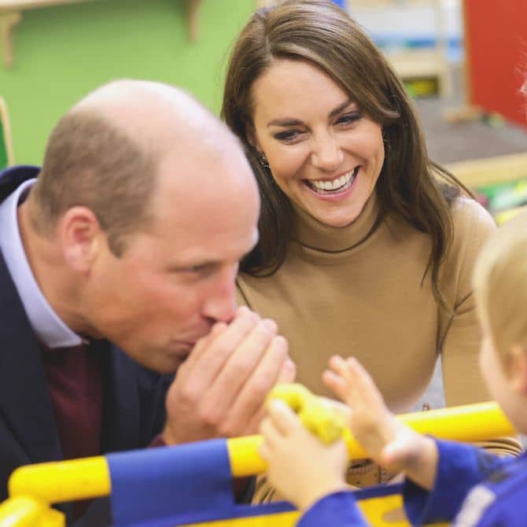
### Estimate the distance between the camera and the yellow toy at (311, 411). Measure in m. Just the number.
1.17

